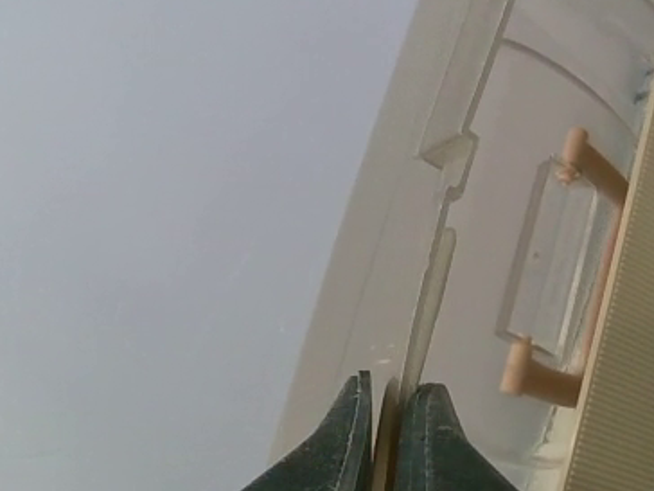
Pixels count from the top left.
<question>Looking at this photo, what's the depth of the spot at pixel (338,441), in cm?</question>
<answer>10.2</answer>
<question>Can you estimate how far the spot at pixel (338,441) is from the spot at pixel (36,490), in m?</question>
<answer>0.533</answer>
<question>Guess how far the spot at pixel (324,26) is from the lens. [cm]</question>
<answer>63.7</answer>
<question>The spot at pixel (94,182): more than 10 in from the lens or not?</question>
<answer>Yes</answer>
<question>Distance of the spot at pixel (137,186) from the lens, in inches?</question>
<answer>23.3</answer>
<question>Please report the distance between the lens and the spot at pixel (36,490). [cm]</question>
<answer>55.9</answer>
